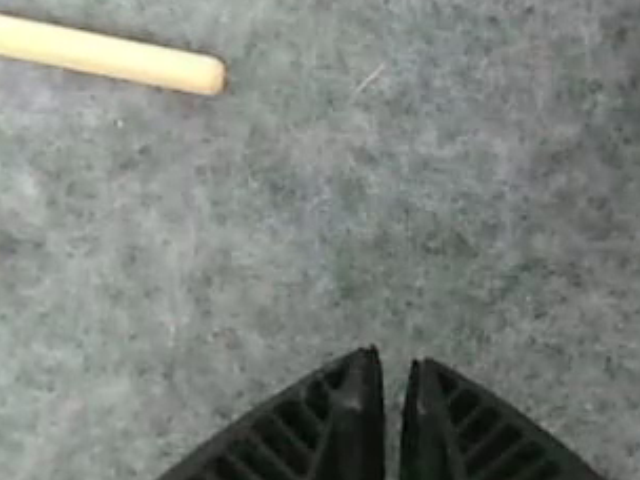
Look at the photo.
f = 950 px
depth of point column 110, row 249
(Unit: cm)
14.0 cm.
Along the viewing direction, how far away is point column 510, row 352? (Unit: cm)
13.4 cm.
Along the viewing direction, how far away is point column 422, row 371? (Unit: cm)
12.3 cm.
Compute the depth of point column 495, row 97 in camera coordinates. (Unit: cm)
13.7 cm.
